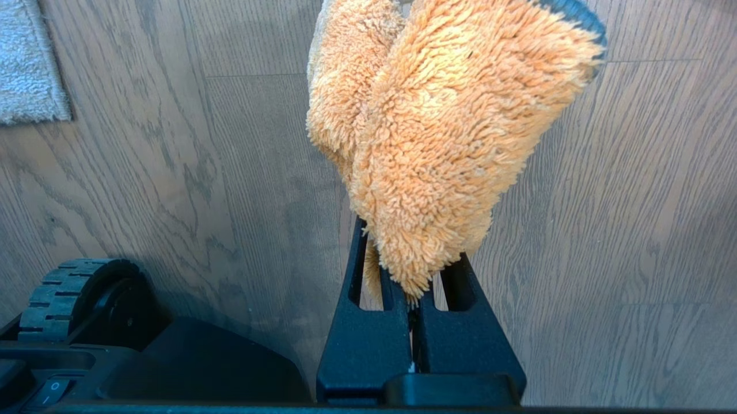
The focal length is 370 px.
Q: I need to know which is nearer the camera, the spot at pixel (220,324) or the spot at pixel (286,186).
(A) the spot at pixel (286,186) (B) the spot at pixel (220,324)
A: (A) the spot at pixel (286,186)
